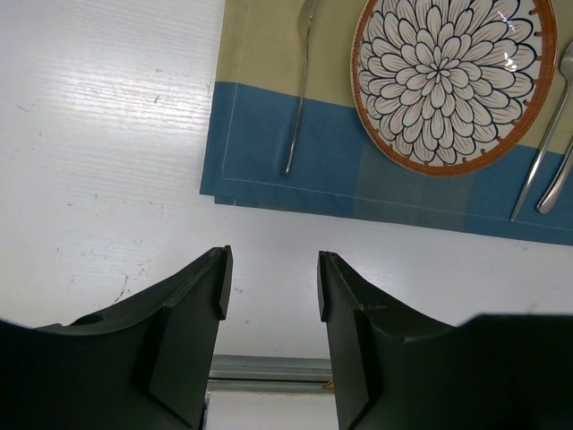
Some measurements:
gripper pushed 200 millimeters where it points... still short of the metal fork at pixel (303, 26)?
Yes.
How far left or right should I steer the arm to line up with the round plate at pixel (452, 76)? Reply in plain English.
Seen from the wrist camera, the round plate at pixel (452, 76) is offset from the fingertips by 172 millimeters to the right.
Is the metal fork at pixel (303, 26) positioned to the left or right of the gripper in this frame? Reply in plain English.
To reach the metal fork at pixel (303, 26), the hand has to go right.
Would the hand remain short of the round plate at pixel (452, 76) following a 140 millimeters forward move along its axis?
Yes.
